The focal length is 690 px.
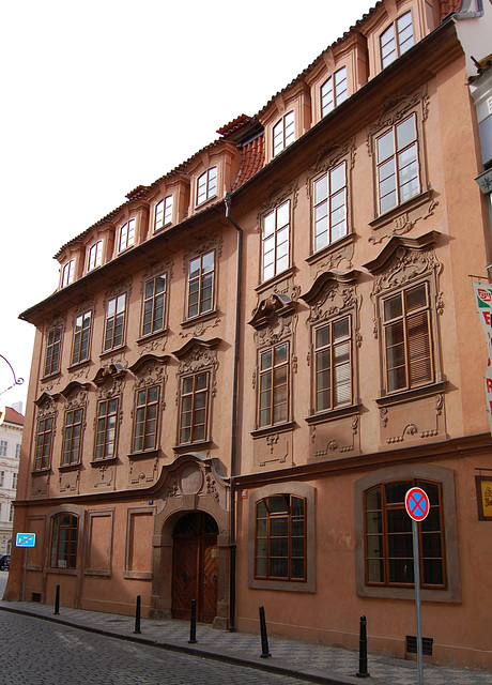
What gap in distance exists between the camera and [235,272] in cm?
1909

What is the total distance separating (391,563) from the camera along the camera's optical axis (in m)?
12.7

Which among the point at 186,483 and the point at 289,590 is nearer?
the point at 289,590

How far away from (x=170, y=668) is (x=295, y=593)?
152 inches

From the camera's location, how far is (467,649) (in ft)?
36.2

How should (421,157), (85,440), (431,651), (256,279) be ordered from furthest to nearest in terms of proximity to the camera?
(85,440), (256,279), (421,157), (431,651)

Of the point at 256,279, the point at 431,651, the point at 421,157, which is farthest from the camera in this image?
the point at 256,279

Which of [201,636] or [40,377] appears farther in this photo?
[40,377]

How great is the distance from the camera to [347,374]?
1474 cm

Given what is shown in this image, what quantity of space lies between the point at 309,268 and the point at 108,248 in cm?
1106

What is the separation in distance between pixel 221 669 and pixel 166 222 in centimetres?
1472

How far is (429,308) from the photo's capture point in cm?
1310

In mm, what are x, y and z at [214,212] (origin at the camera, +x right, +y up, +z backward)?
(-916, 3774, -19984)

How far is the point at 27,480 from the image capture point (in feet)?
86.2

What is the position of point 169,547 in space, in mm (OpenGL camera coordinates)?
(-2122, -5683, -19094)

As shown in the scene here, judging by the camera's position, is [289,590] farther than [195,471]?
No

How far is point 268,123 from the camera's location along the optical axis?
19.3 m

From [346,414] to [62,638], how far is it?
805cm

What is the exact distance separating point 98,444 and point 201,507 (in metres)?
6.25

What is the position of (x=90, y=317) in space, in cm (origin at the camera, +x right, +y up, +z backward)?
(-572, 92, -2528)

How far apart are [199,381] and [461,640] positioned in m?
10.2

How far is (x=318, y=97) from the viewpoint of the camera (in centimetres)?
1750

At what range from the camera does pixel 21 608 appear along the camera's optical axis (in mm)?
21750
